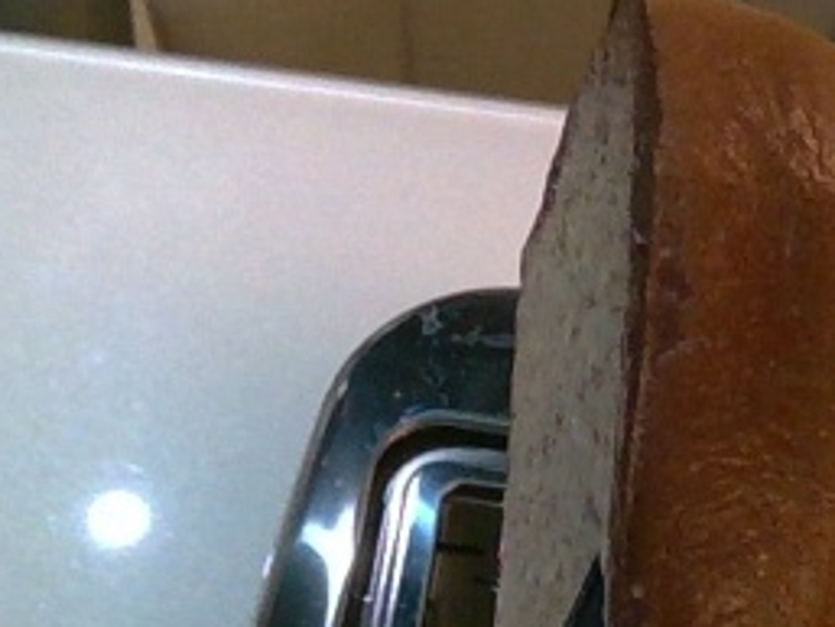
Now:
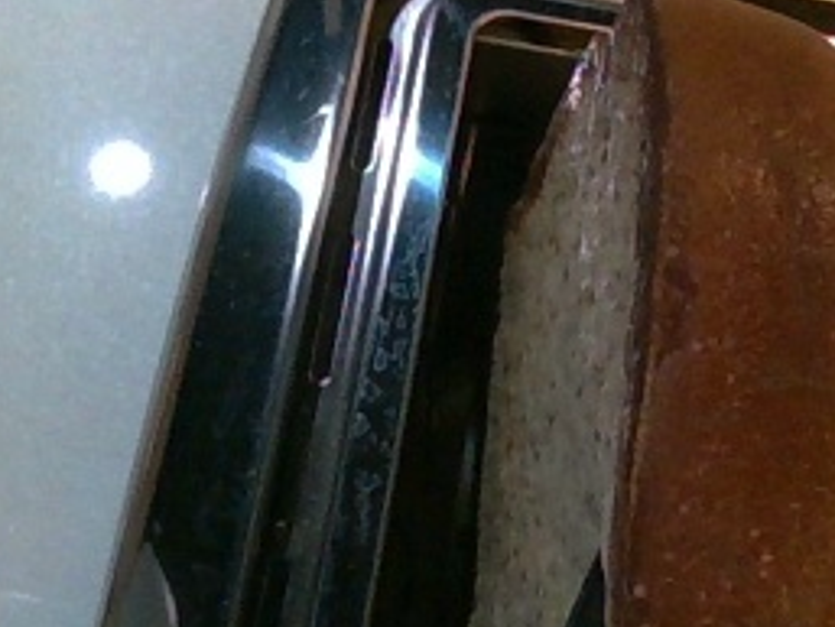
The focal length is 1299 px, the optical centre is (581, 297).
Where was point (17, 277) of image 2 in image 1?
out of view
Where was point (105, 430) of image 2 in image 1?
out of view
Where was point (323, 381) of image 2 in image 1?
out of view
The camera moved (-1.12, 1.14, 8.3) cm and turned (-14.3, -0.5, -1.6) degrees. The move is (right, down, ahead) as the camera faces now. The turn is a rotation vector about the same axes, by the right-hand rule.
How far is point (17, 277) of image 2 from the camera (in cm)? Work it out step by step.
Same point in image 1: out of view, so can't triangulate
Depth by eye: about 36.4 cm
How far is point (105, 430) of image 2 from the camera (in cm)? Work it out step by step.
Same point in image 1: out of view, so can't triangulate
Depth by eye: about 35.4 cm
